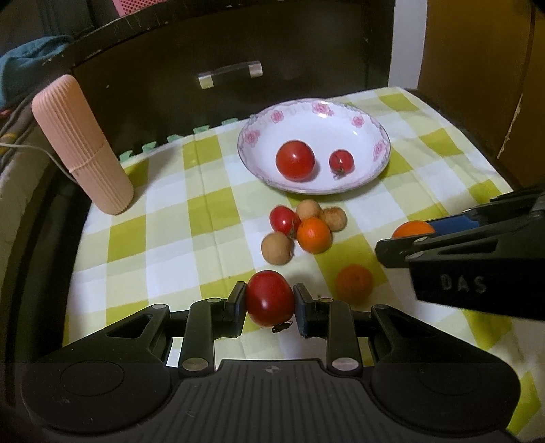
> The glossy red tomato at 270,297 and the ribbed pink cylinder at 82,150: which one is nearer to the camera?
glossy red tomato
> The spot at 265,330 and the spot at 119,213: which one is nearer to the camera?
spot at 265,330
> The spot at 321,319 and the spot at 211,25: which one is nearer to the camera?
spot at 321,319
